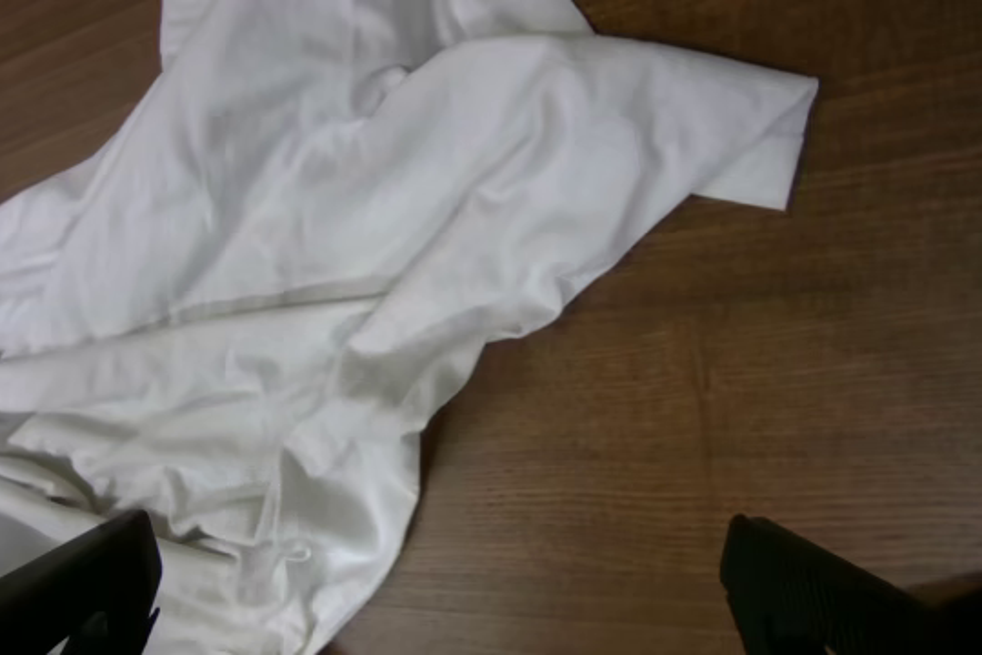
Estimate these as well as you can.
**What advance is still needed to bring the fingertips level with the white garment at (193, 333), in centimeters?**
18.8 cm.

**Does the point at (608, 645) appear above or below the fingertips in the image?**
Below.

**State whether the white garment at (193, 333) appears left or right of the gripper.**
Left.

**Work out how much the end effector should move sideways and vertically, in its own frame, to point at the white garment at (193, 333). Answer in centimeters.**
Left: 12.8 cm, then down: 5.2 cm.

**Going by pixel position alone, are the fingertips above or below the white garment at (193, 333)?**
Below.

